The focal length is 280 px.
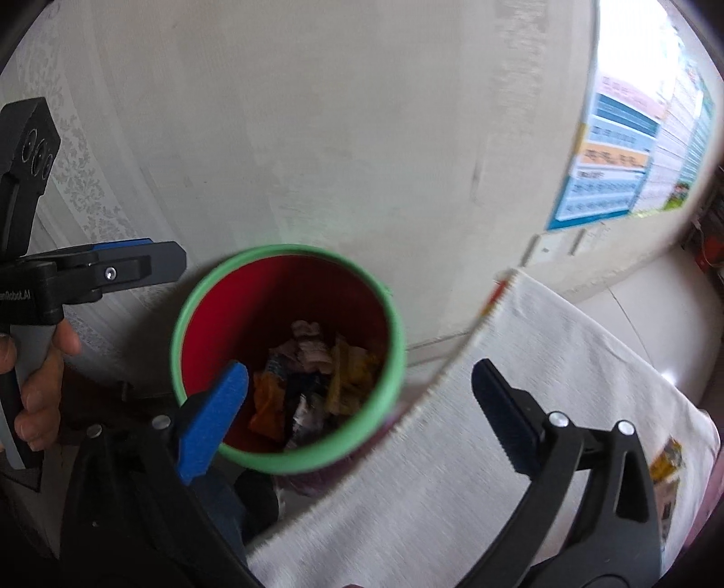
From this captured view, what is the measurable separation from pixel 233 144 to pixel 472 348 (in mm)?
304

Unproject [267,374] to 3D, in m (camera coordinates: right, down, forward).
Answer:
(-0.133, 0.129, 0.369)

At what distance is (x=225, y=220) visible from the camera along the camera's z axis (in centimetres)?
28.3

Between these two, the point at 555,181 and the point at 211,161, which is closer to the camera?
the point at 211,161

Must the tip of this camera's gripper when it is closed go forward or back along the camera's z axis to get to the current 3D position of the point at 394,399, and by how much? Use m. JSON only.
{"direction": "forward", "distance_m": 0.076}

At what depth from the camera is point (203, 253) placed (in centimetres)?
30.9

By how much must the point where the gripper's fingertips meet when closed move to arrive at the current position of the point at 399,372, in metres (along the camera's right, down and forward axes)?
(0.031, 0.034, 0.087)

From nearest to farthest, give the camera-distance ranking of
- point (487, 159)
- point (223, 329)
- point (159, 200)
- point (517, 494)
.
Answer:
point (517, 494), point (159, 200), point (487, 159), point (223, 329)

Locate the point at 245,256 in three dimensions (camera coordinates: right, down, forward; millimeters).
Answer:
(-135, -33, 305)

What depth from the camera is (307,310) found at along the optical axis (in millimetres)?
396

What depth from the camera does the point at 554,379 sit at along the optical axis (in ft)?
0.721

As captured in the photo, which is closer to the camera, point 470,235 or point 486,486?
point 486,486

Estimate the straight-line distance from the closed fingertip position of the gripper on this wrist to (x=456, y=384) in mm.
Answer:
145

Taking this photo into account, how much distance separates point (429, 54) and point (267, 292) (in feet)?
1.117

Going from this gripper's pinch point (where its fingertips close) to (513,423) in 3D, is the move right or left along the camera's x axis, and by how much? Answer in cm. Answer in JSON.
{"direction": "right", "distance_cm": 4.7}

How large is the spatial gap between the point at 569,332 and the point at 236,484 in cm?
67.8

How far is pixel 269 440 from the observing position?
32.8cm

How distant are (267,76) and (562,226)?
549 mm

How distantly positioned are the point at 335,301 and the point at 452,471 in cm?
24.3

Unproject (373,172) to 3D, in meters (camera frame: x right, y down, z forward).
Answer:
(0.015, -0.122, 0.287)

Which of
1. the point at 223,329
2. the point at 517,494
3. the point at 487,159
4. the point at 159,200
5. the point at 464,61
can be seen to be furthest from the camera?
the point at 223,329

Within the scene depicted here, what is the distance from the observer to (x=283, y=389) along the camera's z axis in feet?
1.218

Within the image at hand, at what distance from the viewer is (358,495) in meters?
0.176

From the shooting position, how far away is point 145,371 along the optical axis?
469mm

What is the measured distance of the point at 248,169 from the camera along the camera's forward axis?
0.247m

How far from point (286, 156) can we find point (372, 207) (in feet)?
0.396
